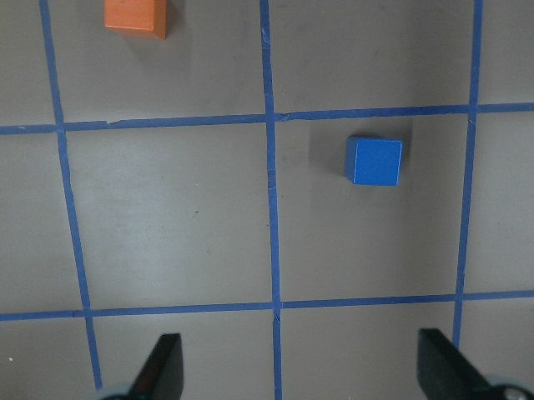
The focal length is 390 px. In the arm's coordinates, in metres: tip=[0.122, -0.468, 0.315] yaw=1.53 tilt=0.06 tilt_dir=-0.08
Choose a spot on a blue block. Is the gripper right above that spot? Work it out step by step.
Blue block: at (373, 158)
Spot straight below the gripper: (279, 207)
Offset right in the picture ≈ 0.101 m
Offset up in the picture ≈ 0.061 m
Picture right, in the arm's axes = (cos(yaw), sin(yaw)) = (cos(1.53), sin(1.53)) = (0.041, 0.999)
Picture up, in the arm's axes = (-sin(yaw), cos(yaw)) = (-0.999, 0.041)
Move = offset right × picture right + offset up × picture up = 0.101 × (0.041, 0.999) + 0.061 × (-0.999, 0.041) = (-0.057, 0.103) m
New position = tip + move = (0.122, -0.468) + (-0.057, 0.103) = (0.065, -0.365) m
Distance to move = √((-0.057)² + 0.103²) = 0.118 m
Lined up (within 0.02 m)? 0.118 ≥ 0.02, so no
